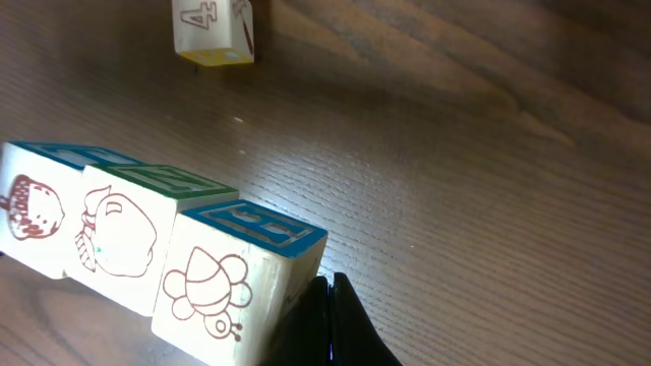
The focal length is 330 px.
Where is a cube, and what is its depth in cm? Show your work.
Position in the image: (214, 23)
Opposite edges: (174, 33), (252, 33)
Size in pixels = 252 - 174 = 78 px
Actual size ~ 3.8 cm
Distance from the camera = focal length * actual size / size in pixels = 330 * 3.8 / 78 = 16.1 cm
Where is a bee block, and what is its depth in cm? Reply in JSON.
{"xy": [245, 254], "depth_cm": 7.5}
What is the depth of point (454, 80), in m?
0.16
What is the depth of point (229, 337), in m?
0.07
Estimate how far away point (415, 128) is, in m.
0.17
